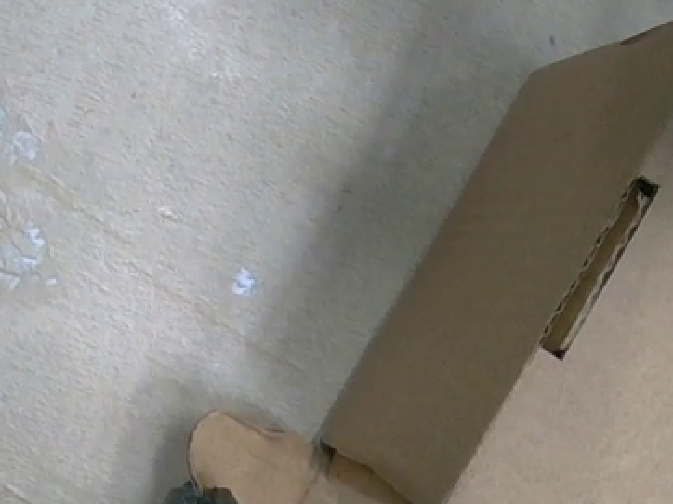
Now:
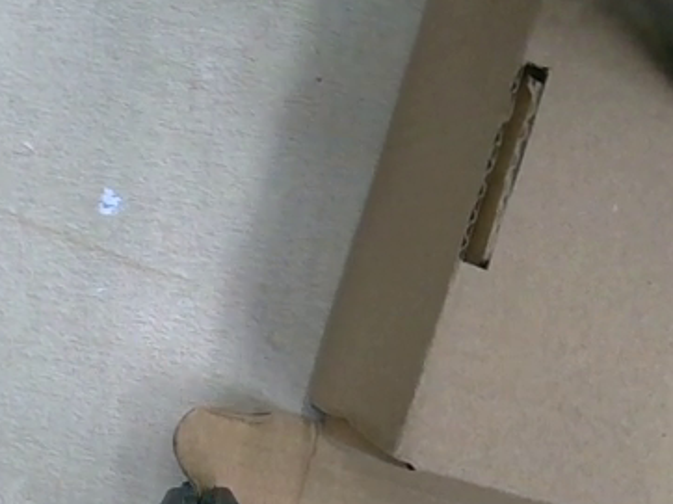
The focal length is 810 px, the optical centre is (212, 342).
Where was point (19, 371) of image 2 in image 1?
[122, 429]
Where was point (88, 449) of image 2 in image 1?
out of view
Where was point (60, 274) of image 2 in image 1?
[182, 342]
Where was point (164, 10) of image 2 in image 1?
[333, 110]
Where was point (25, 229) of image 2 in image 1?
[157, 292]
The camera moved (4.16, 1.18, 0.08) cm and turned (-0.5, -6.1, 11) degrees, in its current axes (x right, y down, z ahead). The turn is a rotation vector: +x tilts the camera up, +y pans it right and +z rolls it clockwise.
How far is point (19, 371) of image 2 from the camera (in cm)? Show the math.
Same point in image 1: (122, 429)
Lens distortion: small
Corrected for the turn = (122, 429) rotated by (0.5, 6.1, -11) degrees = (226, 429)
Disparity in x = 226 - 19 = 207 px
Pixels from centre = 226 - 212 = 14 px
Depth = (focal length · move right - pixels from centre · move ahead) / disparity = (810 · 4.16 - 14 · 0.08) / 207 = (3369.6 - 1.12) / 207 = 3368.48 / 207 = 16.3 cm
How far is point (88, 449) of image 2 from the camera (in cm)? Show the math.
Same point in image 1: out of view, so can't triangulate
Depth by eye ≈ 16.6 cm
